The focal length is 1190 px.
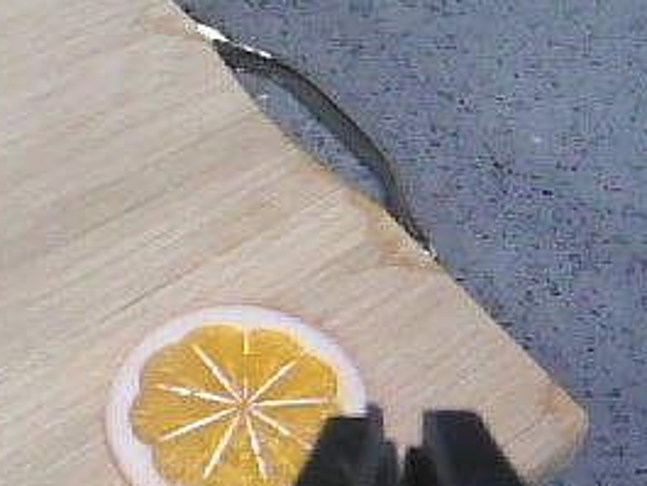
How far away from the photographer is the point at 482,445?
11.4cm

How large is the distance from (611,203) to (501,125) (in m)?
0.042

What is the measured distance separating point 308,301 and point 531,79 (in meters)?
0.126

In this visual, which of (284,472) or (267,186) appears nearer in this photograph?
(284,472)

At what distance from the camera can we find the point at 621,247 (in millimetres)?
337

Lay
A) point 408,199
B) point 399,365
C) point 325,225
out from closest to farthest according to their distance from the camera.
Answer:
point 399,365 < point 325,225 < point 408,199

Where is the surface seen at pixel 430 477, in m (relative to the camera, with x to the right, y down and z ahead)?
(0.010, 0.022, 0.111)

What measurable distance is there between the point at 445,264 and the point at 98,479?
0.113 metres

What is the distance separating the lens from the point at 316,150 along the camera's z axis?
346 mm

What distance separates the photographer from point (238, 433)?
268 millimetres

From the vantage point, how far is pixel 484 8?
0.396 metres

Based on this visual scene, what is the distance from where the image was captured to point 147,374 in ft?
0.904

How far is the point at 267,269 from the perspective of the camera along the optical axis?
0.986ft

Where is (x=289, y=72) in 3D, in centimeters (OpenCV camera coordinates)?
(-1.0, -5.2, 36.4)

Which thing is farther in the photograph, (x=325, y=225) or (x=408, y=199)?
(x=408, y=199)

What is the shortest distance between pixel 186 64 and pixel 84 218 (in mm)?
62

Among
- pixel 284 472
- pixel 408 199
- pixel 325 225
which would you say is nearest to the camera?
pixel 284 472

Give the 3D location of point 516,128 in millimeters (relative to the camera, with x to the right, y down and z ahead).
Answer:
(59, -35, 363)

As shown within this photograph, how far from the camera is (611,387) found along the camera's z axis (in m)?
0.308

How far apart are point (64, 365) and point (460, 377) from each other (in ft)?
0.303

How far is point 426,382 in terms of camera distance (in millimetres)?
285

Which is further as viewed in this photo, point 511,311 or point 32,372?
point 511,311

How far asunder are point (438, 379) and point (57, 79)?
0.136m
